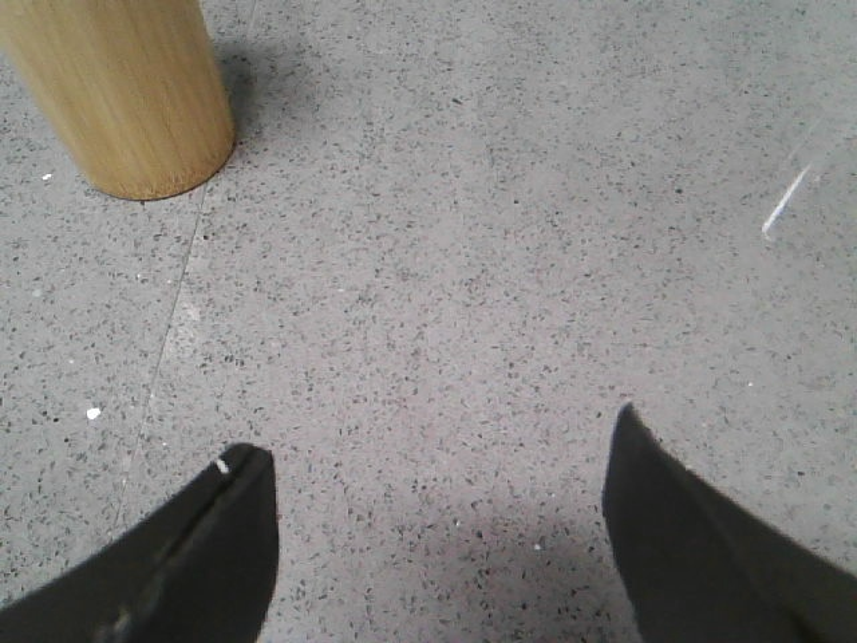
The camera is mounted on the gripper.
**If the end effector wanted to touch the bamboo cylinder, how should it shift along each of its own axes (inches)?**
left 4.9 inches, up 2.3 inches, forward 7.1 inches

